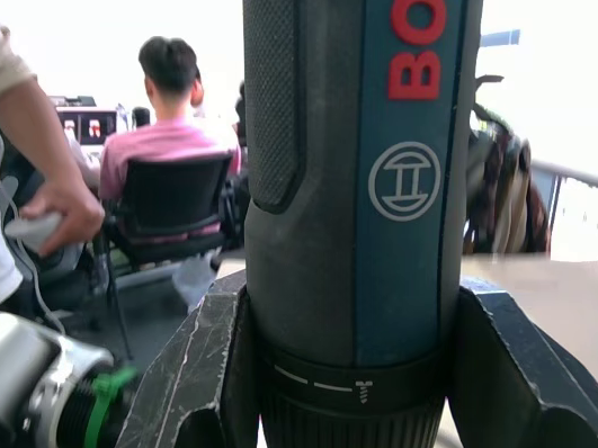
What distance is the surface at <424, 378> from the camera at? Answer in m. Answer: 0.074 m
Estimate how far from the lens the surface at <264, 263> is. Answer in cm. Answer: 7.2 cm
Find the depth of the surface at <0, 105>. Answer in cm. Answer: 66.7 cm
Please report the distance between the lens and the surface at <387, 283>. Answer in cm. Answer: 6.6 cm
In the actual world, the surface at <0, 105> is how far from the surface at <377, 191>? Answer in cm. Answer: 77.5 cm
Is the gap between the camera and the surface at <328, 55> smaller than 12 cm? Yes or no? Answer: yes
